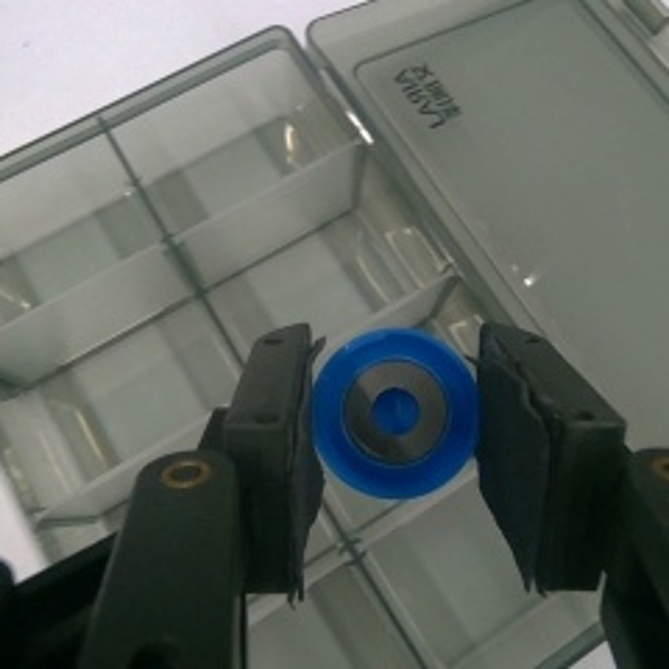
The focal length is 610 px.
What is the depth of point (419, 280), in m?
0.211
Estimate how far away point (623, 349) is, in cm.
20.4
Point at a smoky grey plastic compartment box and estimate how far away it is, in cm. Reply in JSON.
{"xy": [500, 163], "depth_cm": 22.0}
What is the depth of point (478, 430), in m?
0.092
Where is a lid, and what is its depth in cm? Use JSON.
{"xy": [653, 241], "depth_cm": 21.5}
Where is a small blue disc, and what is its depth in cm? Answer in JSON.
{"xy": [394, 386], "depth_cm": 9.0}
